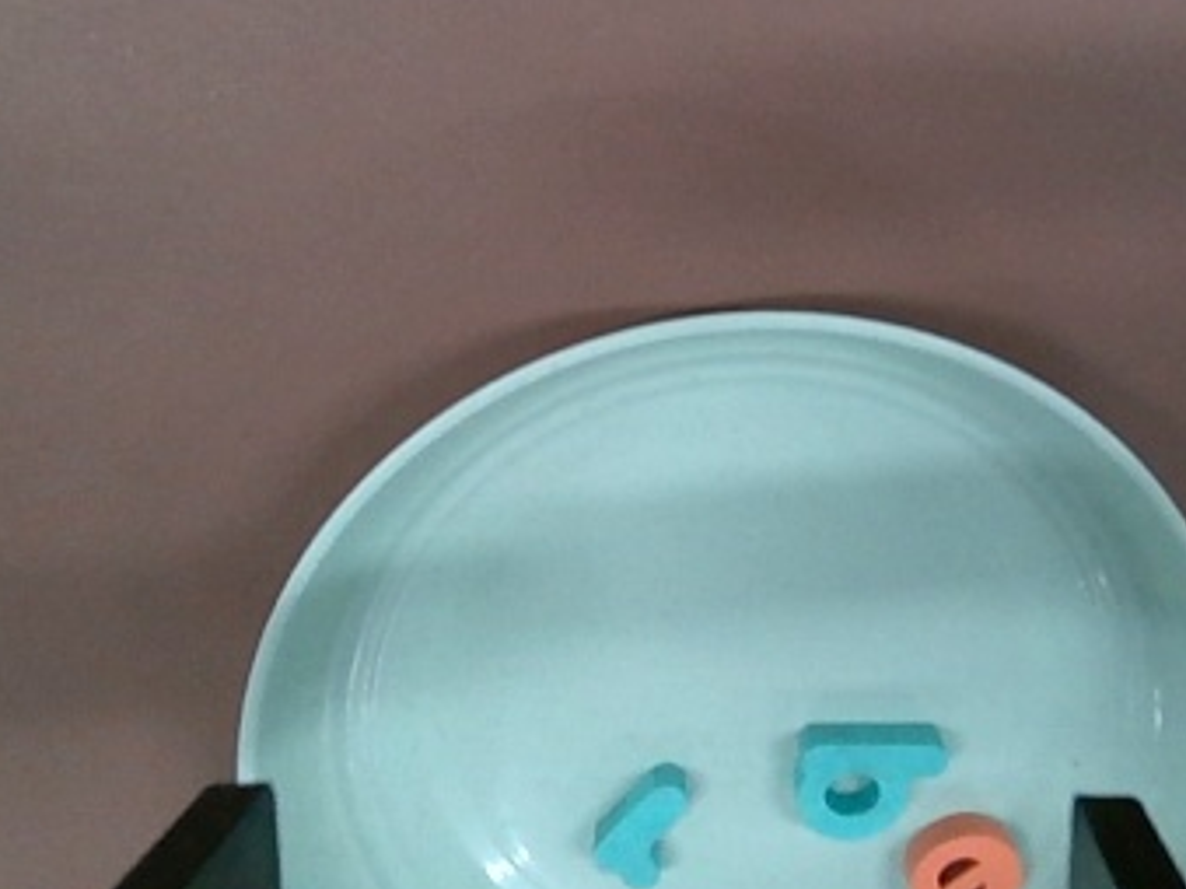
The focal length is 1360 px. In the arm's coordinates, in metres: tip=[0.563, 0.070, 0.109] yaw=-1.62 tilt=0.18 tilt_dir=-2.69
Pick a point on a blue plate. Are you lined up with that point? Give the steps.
Blue plate: at (683, 544)
Spot straight below the gripper: (665, 479)
Offset right in the image ≈ 0.004 m
Offset up in the image ≈ -0.015 m
Image right, in the arm's axes = (cos(yaw), sin(yaw)) = (cos(-1.62), sin(-1.62)) = (-0.049, -0.999)
Image up, in the arm's axes = (-sin(yaw), cos(yaw)) = (0.999, -0.049)
Move = offset right * image right + offset up * image up = 0.004 * (-0.049, -0.999) + (-0.015) * (0.999, -0.049) = (-0.015, -0.003) m
Goal = tip + move = (0.563, 0.070) + (-0.015, -0.003) = (0.548, 0.067) m
Distance to move = sqrt((-0.015)^2 + (-0.003)^2) = 0.015 m
Lined up (within 0.02 m)? 0.015 < 0.02, so yes
